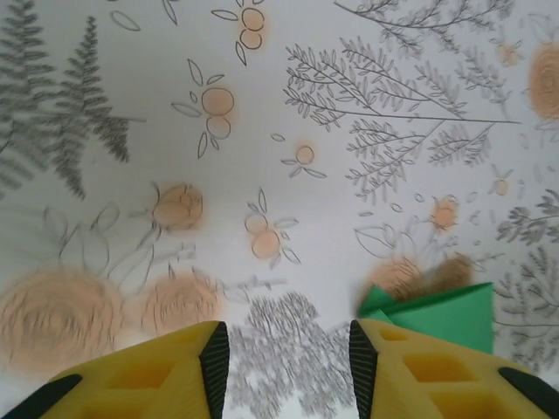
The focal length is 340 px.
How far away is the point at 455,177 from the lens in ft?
0.612

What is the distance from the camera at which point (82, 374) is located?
0.064 meters

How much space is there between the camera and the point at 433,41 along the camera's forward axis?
17.4 centimetres

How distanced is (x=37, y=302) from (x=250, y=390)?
3.55 inches

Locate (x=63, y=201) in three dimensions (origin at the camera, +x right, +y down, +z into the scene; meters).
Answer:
(-0.075, -0.003, 0.116)

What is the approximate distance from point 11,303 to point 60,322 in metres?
0.016

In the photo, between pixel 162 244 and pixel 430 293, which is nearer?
pixel 162 244

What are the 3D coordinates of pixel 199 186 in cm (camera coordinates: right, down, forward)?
(-3.3, -0.9, 13.4)

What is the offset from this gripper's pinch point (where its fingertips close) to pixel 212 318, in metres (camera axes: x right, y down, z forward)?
(-0.030, 0.010, 0.045)

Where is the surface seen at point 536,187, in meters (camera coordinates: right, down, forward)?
(0.162, -0.015, 0.215)

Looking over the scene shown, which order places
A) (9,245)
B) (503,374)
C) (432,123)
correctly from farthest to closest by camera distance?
(432,123), (9,245), (503,374)

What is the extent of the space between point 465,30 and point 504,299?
0.161 metres

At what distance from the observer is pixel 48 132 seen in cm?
11.3

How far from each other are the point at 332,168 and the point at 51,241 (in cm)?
11.4

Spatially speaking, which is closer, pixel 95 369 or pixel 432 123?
pixel 95 369

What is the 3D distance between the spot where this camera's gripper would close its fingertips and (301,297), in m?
0.061

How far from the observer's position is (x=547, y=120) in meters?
0.214

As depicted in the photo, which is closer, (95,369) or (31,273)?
(95,369)

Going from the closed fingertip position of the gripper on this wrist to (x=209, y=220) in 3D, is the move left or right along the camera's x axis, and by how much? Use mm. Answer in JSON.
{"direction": "left", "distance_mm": 31}

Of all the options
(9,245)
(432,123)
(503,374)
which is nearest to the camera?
(503,374)

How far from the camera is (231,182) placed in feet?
0.454

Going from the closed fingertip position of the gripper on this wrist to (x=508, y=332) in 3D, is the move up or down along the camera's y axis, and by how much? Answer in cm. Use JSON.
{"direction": "down", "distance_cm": 4.3}

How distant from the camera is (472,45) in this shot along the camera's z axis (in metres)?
0.185

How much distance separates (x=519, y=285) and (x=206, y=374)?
0.220 m

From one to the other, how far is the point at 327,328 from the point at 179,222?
0.279 ft

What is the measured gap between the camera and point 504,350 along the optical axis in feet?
0.701

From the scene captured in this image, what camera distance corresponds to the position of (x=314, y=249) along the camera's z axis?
0.155m
